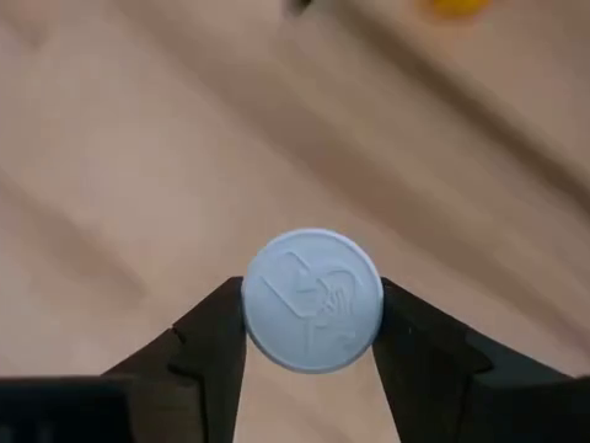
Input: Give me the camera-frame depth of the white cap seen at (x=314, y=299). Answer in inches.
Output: About 3.5 in.
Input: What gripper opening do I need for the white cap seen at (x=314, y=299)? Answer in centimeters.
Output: About 3.2 cm.
